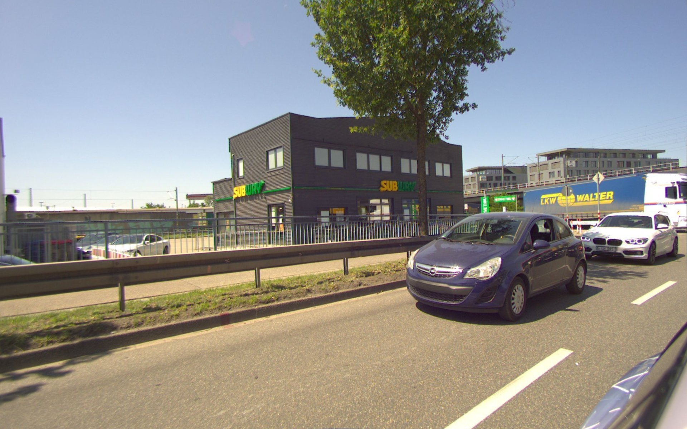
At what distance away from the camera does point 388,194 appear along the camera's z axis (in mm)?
24176

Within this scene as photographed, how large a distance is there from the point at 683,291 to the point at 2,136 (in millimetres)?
24114

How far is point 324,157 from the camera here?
20737mm

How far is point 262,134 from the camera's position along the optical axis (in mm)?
21112

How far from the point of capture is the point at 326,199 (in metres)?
20.6

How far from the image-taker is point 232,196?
24.3 meters

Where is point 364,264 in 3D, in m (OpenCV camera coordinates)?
(0.61, 1.24, 8.47)

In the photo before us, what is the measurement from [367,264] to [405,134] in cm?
333

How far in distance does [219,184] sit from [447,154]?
59.3 ft

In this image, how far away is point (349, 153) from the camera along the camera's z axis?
863 inches

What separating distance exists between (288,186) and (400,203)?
9.15 meters

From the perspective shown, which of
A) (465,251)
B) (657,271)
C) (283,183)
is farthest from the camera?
(283,183)

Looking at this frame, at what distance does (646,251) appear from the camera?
977 cm

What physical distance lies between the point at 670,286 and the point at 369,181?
17.0 meters

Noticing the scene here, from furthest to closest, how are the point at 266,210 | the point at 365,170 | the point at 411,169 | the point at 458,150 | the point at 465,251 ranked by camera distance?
the point at 458,150, the point at 411,169, the point at 365,170, the point at 266,210, the point at 465,251

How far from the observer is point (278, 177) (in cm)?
1996

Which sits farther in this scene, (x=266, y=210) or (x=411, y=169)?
(x=411, y=169)

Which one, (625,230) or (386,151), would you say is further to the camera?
(386,151)

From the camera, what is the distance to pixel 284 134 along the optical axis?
64.4 ft

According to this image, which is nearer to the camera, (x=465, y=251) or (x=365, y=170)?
(x=465, y=251)

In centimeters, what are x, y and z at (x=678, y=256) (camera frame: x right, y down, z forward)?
(1057, 140, 1107)

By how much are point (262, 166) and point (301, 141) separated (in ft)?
10.8

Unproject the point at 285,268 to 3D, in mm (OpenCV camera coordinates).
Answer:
(-1328, 1390, 8852)
